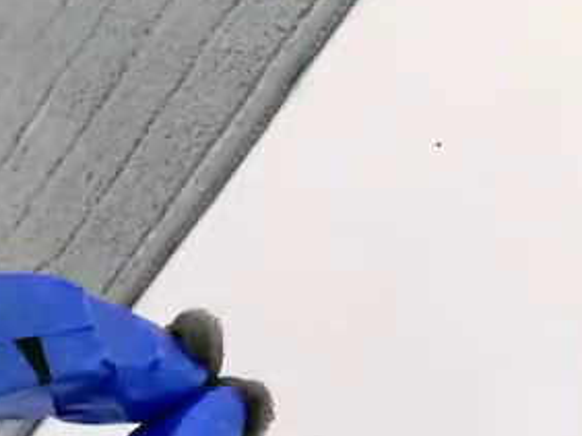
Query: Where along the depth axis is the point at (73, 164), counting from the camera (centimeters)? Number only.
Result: 23.8
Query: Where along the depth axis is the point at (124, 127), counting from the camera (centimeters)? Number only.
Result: 22.8
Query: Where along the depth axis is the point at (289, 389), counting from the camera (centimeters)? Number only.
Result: 16.1
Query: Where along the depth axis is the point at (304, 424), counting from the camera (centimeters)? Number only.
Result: 15.6
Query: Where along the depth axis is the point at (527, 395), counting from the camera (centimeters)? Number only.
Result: 13.1
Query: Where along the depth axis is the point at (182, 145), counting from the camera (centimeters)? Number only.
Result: 20.9
